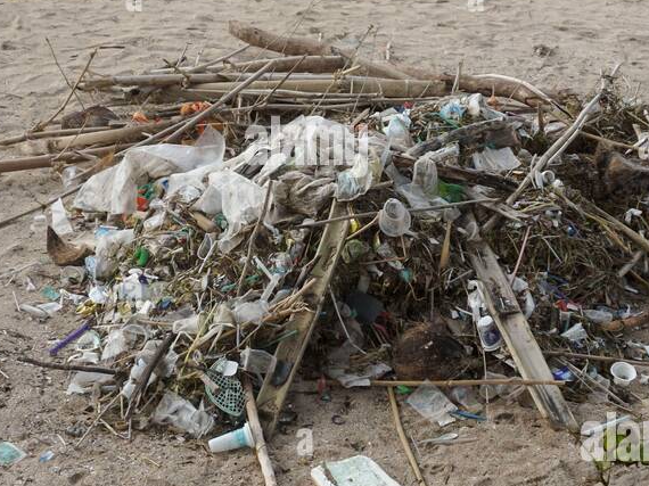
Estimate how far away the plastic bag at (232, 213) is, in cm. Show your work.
Endpoints: (256, 183), (221, 249)
Real size ≈ 28.7 cm
Size in the image = √((256 − 221)² + (249 − 183)²) = 75 px
Focal length ≈ 1100 px
Depth = focal length × real size / size in the image = 1100 × 28.7 / 75 = 420.9 cm
